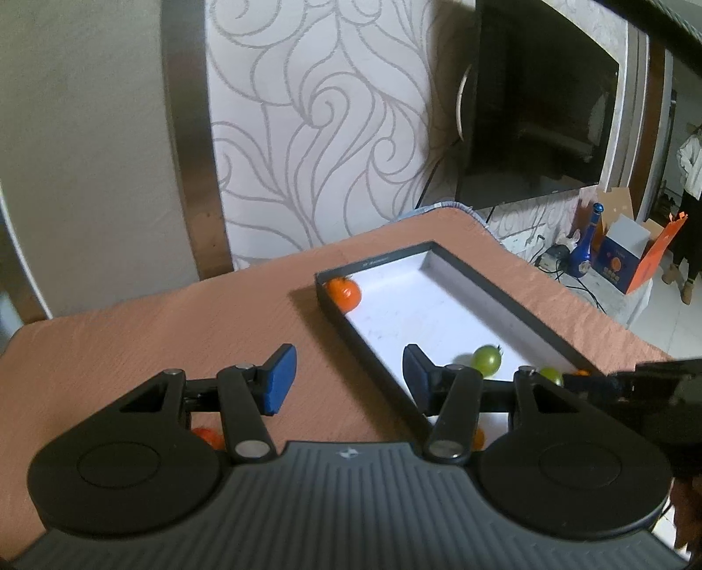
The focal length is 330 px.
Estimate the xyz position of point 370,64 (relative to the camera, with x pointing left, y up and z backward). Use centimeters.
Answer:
(-3.4, 36.5, -47.9)

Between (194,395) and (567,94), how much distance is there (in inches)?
39.52

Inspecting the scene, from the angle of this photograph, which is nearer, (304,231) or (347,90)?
(347,90)

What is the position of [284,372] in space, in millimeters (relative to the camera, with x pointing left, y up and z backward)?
(26, -37, -122)

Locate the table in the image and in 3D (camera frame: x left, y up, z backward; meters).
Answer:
(154,333), at (0.230, -0.067, -0.331)

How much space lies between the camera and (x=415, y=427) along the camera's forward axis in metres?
0.23

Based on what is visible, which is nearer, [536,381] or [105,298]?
[536,381]

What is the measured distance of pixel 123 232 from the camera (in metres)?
0.37

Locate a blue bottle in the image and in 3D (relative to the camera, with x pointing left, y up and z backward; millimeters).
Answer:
(586, 246), at (-926, 119, -1044)

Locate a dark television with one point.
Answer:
(540, 101)

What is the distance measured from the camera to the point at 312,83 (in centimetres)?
45.4

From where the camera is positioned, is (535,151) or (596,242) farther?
(596,242)

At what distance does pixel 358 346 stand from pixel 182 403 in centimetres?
22.7

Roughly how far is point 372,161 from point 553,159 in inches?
22.36

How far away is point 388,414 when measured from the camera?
0.856ft

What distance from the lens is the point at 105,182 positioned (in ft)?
1.07

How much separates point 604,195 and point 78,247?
5.561ft

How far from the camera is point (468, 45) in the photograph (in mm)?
539

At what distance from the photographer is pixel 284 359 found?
4.99 inches

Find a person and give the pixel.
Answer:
(691, 197)

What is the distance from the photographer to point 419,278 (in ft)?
1.39
